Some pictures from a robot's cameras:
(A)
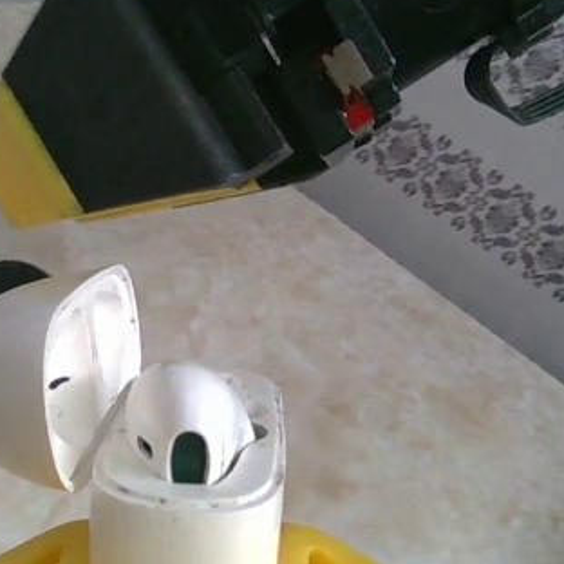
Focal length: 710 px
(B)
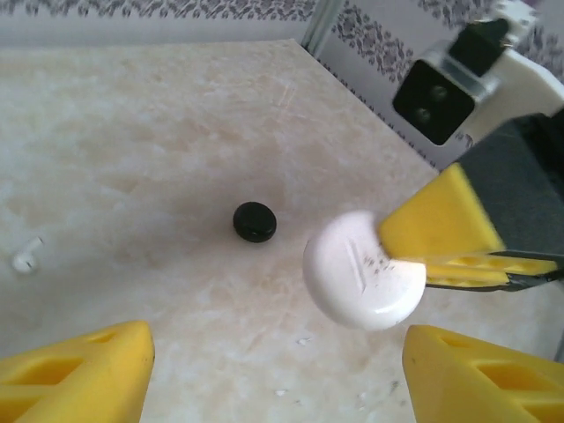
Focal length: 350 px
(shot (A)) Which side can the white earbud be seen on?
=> left
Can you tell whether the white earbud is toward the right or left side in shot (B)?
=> left
